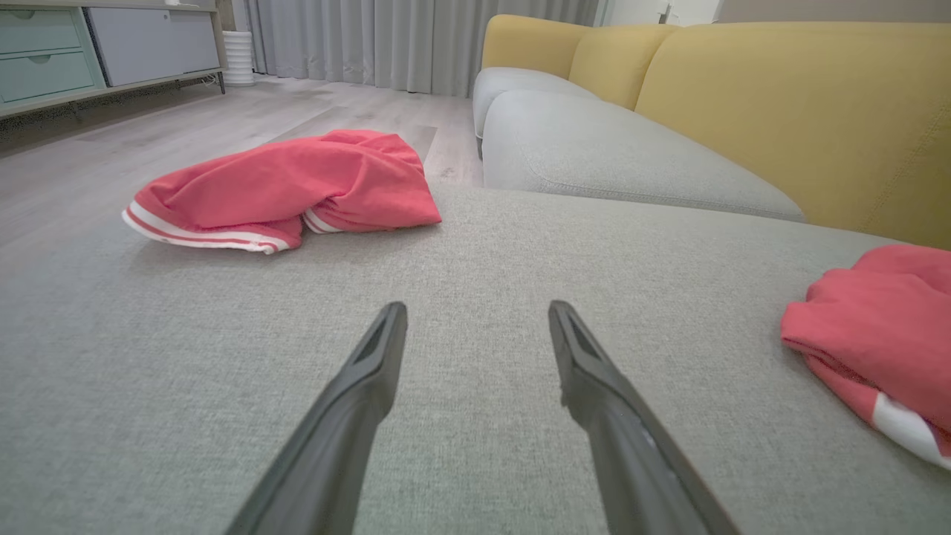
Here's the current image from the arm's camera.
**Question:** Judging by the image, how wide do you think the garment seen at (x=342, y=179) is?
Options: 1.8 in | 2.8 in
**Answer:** 2.8 in

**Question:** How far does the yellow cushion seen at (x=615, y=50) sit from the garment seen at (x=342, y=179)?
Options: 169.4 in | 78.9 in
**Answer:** 78.9 in

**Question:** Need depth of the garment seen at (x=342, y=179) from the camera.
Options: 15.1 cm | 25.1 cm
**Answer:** 25.1 cm

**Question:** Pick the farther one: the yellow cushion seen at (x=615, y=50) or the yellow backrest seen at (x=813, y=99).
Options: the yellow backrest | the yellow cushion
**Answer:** the yellow cushion

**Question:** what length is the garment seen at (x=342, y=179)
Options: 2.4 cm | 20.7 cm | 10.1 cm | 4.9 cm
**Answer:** 20.7 cm

